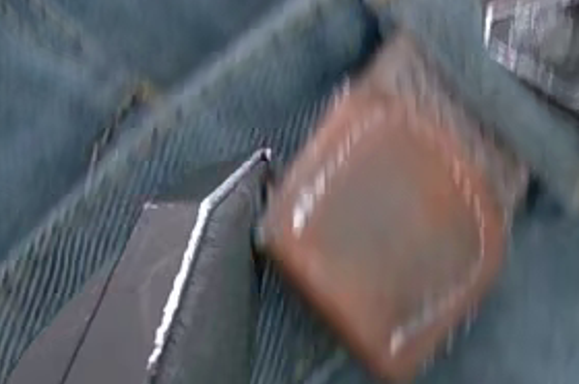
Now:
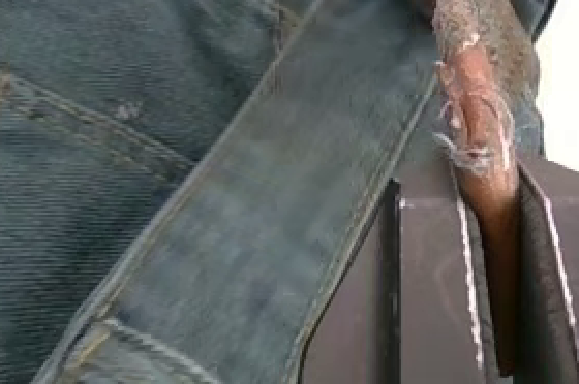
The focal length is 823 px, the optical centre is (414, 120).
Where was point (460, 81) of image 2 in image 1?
moved
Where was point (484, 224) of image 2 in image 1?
on the gripper
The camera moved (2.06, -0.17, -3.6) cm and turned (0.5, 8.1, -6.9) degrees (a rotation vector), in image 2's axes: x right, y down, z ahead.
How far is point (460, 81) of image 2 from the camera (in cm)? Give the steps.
In image 1: it moved, so can't triangulate
Estimated depth ≈ 9.0 cm
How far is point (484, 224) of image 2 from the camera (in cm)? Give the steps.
In image 1: it moves with the camera, so can't triangulate
Estimated depth ≈ 8.0 cm
